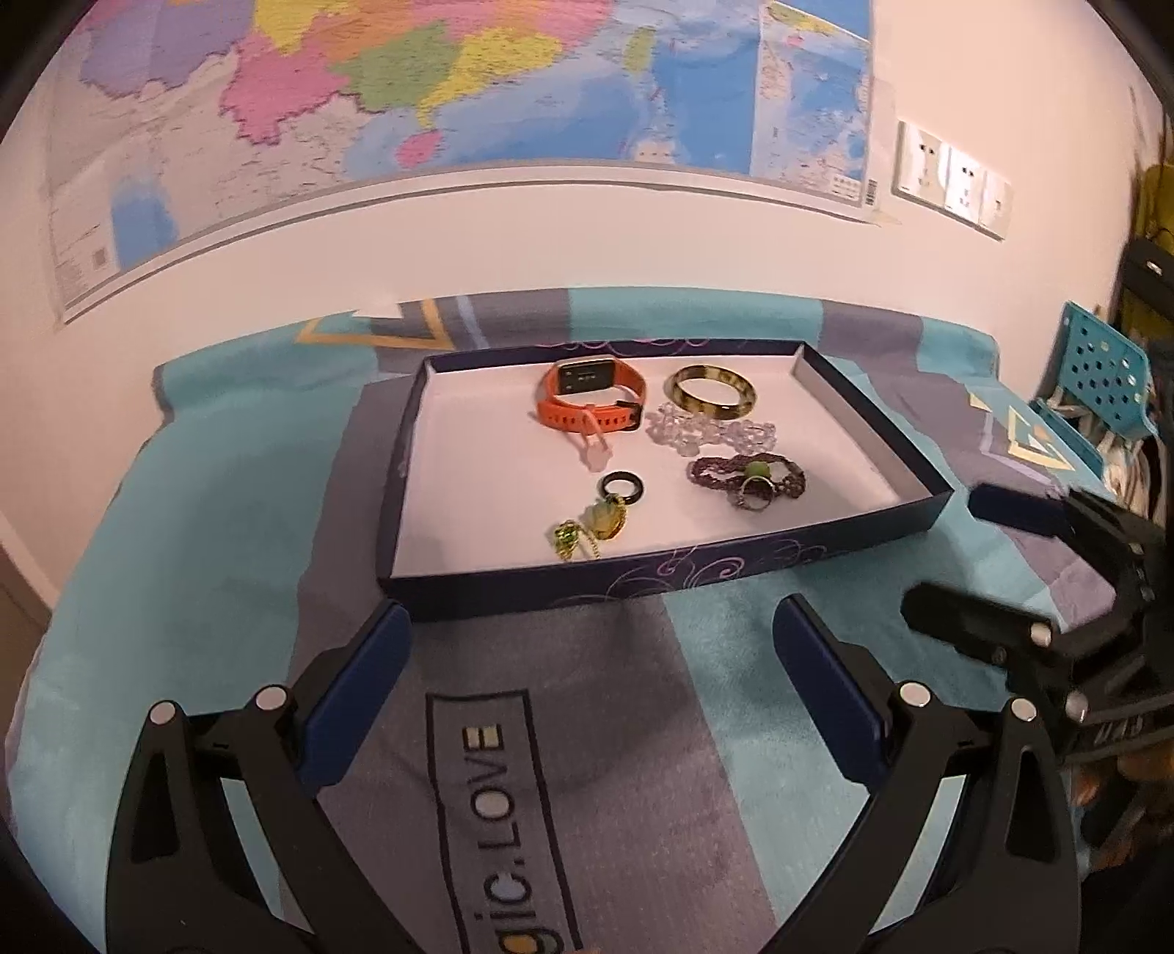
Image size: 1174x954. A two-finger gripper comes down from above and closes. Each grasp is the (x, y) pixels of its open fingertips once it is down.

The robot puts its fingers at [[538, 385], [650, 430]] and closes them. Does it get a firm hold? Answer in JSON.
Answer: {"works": true}

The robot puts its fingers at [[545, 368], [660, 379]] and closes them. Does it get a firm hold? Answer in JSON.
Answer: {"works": false, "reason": "slips"}

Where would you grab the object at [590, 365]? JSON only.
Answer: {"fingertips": [[522, 406], [661, 412]]}

